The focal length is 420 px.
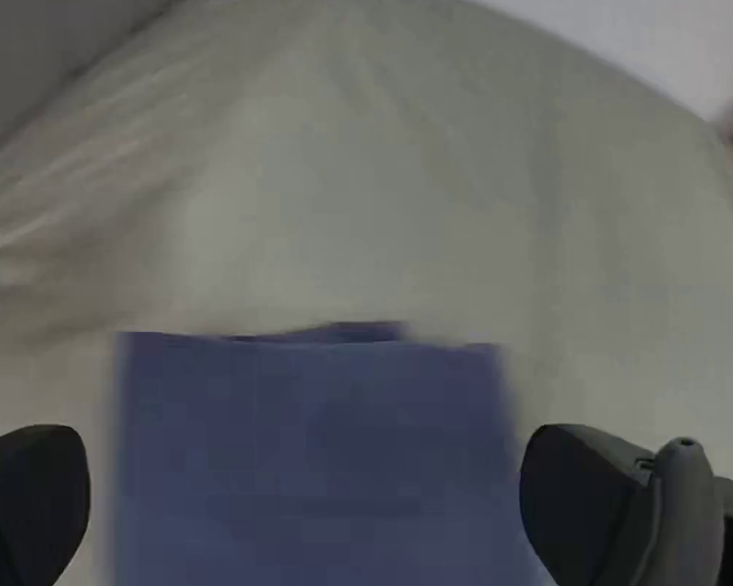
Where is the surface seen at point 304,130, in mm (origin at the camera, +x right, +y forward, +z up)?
(-56, 367, 153)

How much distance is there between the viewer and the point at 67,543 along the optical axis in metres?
0.06

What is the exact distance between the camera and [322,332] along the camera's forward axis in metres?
0.27

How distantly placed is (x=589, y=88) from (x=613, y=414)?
2.299 ft

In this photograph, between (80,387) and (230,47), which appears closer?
(80,387)

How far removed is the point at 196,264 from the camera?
264mm

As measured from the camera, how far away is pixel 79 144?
0.28m

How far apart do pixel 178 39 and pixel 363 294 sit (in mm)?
379

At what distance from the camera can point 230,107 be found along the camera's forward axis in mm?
354

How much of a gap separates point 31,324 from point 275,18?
0.50m

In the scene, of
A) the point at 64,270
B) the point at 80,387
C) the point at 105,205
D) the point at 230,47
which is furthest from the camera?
the point at 230,47

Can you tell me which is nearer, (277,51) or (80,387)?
(80,387)

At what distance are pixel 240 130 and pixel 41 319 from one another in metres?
0.23

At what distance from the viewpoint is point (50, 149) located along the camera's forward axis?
0.27 m

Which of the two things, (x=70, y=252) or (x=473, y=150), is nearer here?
(x=70, y=252)

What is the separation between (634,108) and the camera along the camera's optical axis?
0.77 metres

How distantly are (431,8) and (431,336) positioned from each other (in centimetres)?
69.2

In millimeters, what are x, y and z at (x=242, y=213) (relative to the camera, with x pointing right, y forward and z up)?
(-92, 297, 59)

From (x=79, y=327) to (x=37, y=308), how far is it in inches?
1.31

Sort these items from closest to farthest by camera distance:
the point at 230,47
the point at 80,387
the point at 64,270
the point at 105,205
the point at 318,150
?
the point at 80,387 → the point at 64,270 → the point at 105,205 → the point at 318,150 → the point at 230,47

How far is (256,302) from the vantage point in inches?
10.45

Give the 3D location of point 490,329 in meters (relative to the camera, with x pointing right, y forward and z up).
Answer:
(0.096, 0.317, -0.029)

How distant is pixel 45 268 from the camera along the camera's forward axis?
0.722 ft
